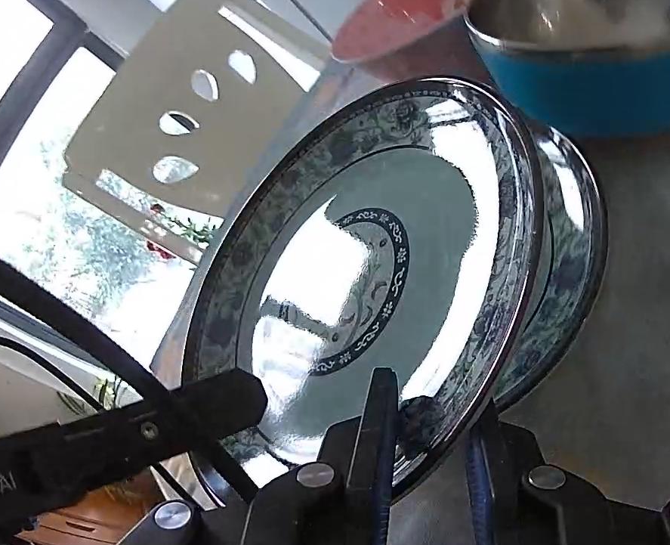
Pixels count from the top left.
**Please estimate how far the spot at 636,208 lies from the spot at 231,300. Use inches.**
about 7.4 inches

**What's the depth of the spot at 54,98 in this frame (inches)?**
about 51.0 inches

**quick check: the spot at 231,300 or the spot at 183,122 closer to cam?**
the spot at 231,300

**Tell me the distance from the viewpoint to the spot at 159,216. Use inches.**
about 21.8 inches

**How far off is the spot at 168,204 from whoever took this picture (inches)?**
about 22.0 inches

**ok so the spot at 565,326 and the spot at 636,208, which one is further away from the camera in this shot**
the spot at 636,208

